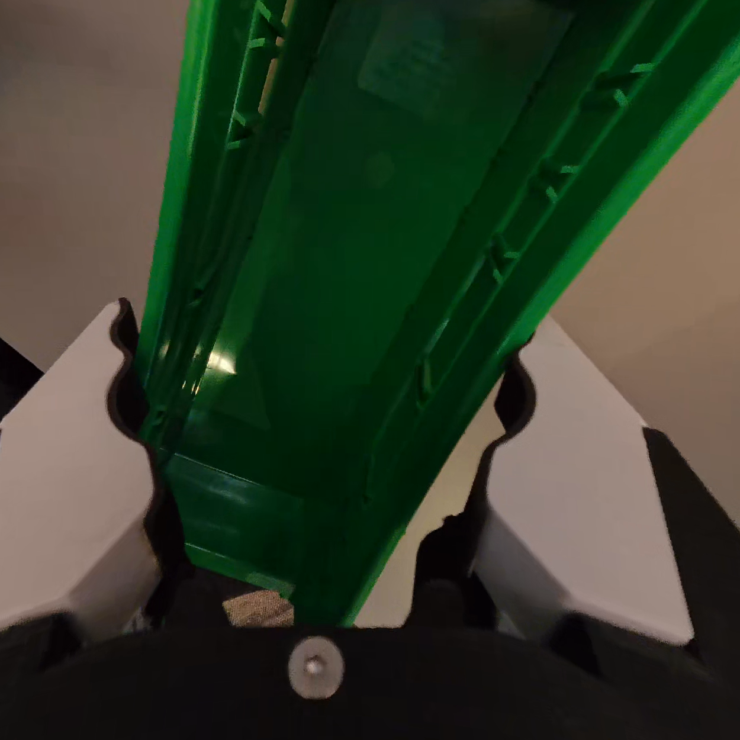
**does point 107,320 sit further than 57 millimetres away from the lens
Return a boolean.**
true

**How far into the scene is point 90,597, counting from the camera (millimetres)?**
59

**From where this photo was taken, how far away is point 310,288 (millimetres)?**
200

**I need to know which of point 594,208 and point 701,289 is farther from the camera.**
point 701,289

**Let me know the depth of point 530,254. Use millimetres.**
117

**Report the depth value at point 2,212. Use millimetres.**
195

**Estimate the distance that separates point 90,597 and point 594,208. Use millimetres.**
110

